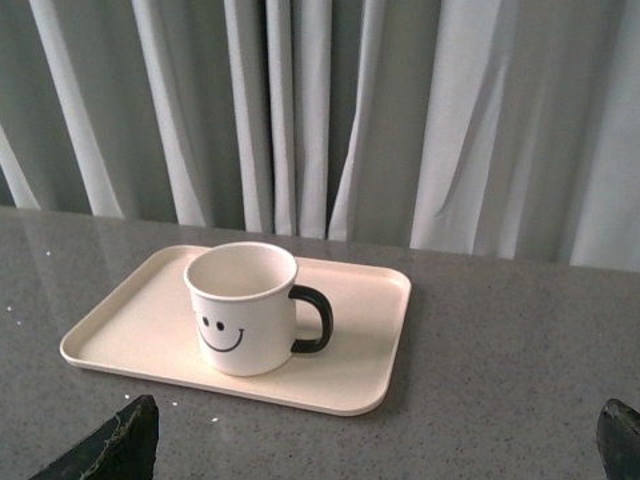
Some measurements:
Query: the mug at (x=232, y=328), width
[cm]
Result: 10.5 centimeters
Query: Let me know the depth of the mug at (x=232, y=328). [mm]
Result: 427 millimeters
